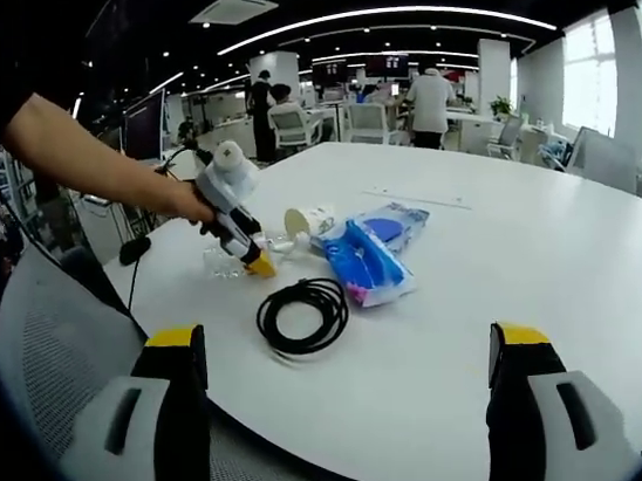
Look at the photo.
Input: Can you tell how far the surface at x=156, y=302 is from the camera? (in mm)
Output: 348 millimeters
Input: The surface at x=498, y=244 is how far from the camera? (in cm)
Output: 38.3 centimeters
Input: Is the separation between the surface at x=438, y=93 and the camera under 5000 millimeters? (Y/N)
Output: Y
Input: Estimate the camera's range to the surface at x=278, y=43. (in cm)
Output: 458.8 centimeters
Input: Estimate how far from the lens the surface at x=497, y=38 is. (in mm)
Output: 2880 millimeters
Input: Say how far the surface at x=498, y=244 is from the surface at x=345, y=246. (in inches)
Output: 11.7 inches
